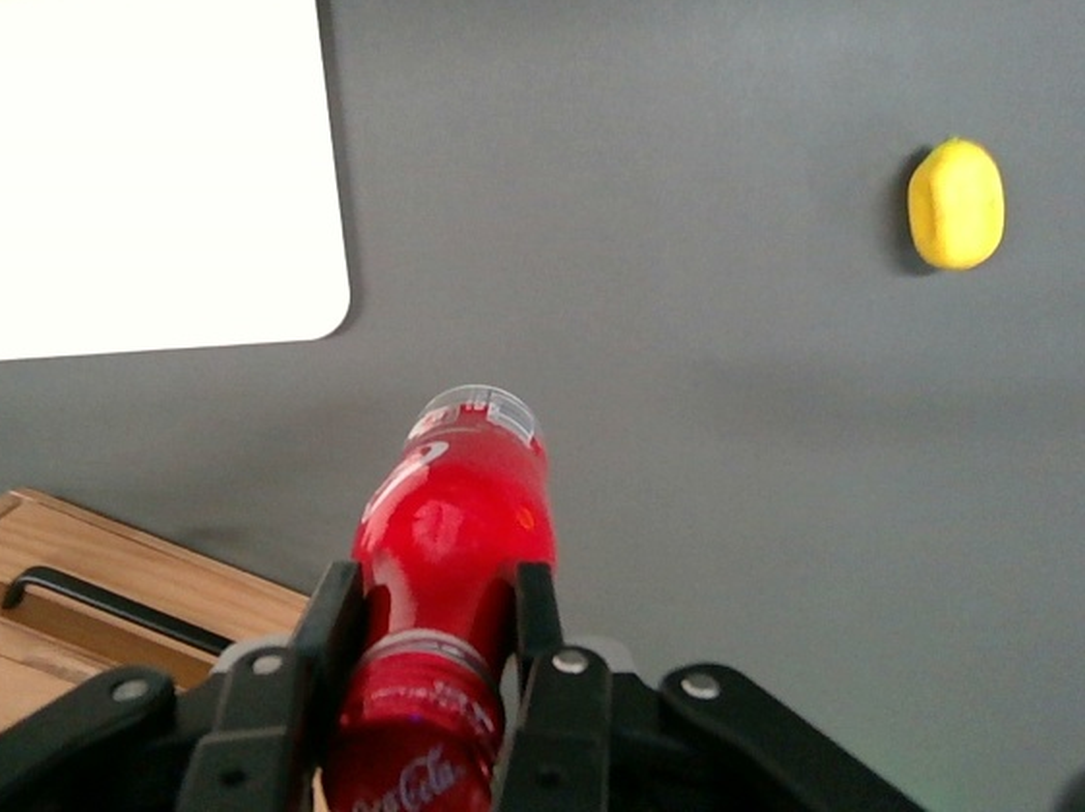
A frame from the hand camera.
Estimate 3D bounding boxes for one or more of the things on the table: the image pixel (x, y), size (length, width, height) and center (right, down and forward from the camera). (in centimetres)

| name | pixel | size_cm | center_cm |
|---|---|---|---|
| yellow lemon | [956, 196] | [8.3, 4.7, 5.0] | [27.4, -13.9, 52.4] |

